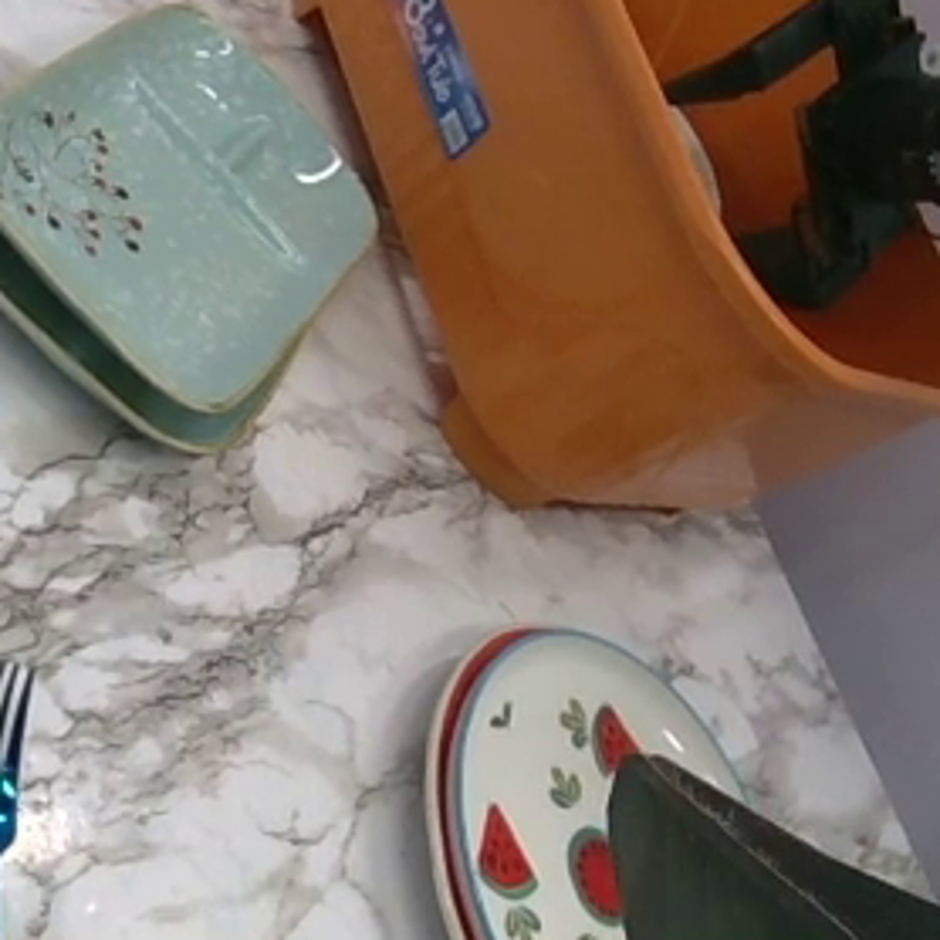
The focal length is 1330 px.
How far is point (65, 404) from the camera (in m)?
0.485
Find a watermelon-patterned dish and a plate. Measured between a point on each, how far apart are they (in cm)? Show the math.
Watermelon-patterned dish: at (542, 708), depth ≈ 56.4 cm
Plate: at (160, 174), depth ≈ 53.1 cm
Gap across the image ≈ 26.9 cm
Depth gap = 56.4 - 53.1 = 3.3 cm
Distance = √(gap across the image² + depth gap²) = √(26.9² + 3.3²) = 27.1 cm
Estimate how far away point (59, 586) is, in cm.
45.0
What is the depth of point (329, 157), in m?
0.600
